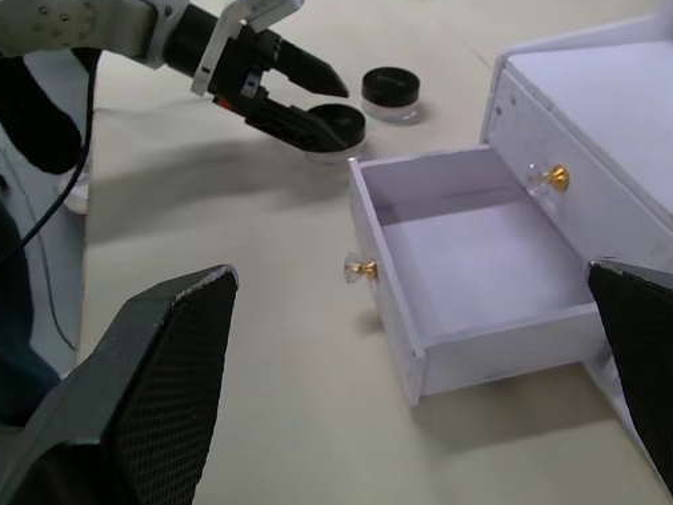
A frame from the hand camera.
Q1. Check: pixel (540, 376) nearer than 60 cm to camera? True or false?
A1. True.

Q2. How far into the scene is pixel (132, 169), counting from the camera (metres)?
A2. 0.414 m.

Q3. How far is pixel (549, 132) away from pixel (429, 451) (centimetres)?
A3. 17.3 cm.

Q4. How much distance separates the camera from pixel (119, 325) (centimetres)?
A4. 7.1 cm.

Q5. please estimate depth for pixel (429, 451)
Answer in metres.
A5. 0.261 m.

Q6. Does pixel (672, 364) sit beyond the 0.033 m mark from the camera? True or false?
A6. True.

